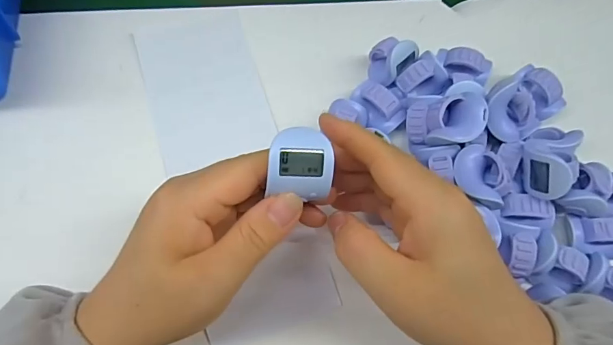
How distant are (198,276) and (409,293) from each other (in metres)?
0.09

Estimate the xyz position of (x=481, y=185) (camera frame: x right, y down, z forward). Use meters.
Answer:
(0.112, 0.008, 0.273)

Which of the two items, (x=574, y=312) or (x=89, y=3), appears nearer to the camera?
(x=574, y=312)

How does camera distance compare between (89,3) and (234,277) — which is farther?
(89,3)

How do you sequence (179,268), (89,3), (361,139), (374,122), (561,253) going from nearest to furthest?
(179,268) → (361,139) → (561,253) → (374,122) → (89,3)

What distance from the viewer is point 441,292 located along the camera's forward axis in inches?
7.23

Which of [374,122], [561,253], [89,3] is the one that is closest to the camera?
[561,253]

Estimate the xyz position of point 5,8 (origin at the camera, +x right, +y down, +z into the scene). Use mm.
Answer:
(-230, -125, 315)

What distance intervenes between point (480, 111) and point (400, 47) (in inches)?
2.89

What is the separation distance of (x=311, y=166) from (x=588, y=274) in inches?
7.81

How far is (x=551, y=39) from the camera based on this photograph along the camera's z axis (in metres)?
0.44

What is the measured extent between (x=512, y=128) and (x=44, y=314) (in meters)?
0.30

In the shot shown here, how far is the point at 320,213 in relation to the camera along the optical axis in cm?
23.5

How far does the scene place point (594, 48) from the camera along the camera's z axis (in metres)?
0.41

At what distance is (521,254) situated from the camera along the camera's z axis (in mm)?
263

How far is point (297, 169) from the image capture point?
0.646ft

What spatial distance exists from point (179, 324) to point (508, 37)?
0.45 meters

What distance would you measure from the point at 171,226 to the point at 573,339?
18.7cm

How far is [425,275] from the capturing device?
0.19 metres

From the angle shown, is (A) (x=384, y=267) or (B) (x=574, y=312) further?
(B) (x=574, y=312)

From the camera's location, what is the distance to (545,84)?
0.31m

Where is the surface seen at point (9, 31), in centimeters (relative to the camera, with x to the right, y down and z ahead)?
(-22.7, -10.8, 31.7)

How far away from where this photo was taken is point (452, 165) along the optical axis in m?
0.28
